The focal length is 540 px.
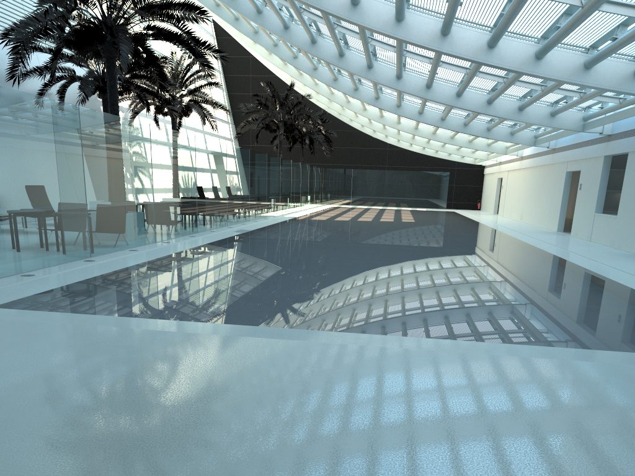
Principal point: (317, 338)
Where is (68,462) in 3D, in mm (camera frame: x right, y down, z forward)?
(-1323, 660, 2874)

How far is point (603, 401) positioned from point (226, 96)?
41947 mm

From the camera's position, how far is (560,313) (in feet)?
23.2

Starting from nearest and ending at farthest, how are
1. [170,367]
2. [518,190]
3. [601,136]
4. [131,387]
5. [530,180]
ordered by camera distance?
1. [131,387]
2. [170,367]
3. [601,136]
4. [530,180]
5. [518,190]

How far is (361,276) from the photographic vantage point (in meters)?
9.44

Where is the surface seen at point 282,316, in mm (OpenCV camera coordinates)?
(-414, -262, 6383)

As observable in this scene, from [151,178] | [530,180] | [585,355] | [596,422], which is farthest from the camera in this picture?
[530,180]

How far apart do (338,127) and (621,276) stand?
33.9 m

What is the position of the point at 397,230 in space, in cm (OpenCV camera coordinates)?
(287, -389, 1950)

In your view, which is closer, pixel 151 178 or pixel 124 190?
pixel 124 190

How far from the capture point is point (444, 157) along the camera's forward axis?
39.7 meters

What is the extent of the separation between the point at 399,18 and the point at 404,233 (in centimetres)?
817

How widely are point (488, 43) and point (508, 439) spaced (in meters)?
10.0

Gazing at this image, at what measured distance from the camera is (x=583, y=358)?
5.09 m

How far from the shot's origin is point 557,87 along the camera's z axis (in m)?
12.7

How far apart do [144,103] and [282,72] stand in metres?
16.4

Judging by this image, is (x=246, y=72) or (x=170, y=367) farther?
(x=246, y=72)

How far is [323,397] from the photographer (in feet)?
12.7

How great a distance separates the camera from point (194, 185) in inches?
592

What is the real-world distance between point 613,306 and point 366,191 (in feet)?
113

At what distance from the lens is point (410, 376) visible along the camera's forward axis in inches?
172

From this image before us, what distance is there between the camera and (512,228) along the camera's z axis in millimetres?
22273

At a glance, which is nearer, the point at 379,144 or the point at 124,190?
the point at 124,190
